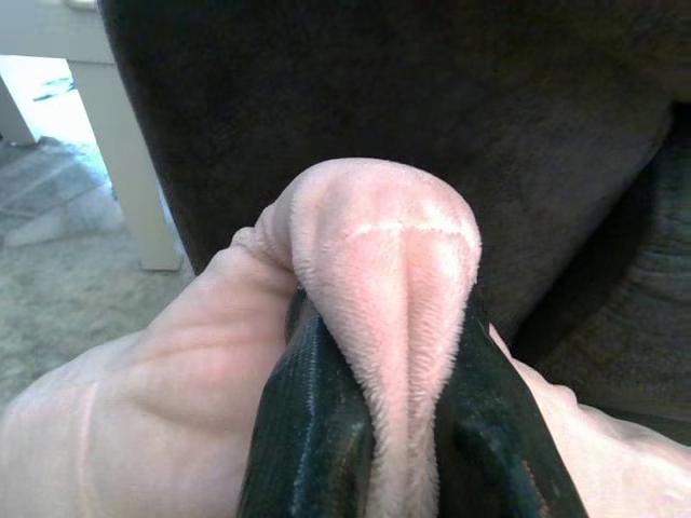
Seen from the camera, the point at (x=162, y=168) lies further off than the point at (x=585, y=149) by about 38 millimetres.
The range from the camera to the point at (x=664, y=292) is 193 millimetres.
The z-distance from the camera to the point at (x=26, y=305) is 564 millimetres.
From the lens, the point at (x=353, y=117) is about 164 millimetres away.
